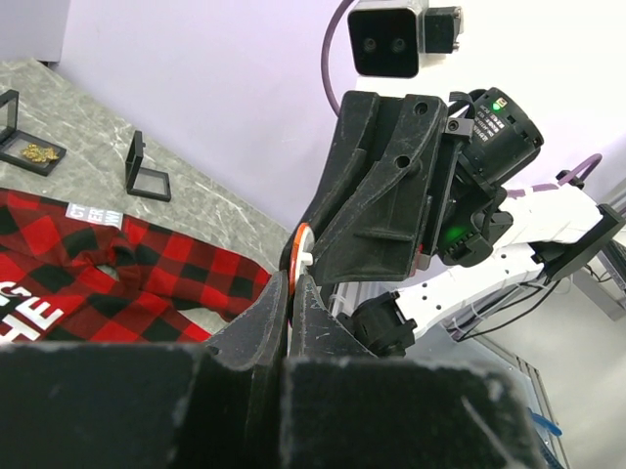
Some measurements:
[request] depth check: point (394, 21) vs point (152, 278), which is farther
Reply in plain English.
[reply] Point (152, 278) sits farther back.
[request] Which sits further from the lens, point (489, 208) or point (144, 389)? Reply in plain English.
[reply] Point (489, 208) is more distant.
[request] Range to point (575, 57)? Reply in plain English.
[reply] I'd say 599 millimeters.
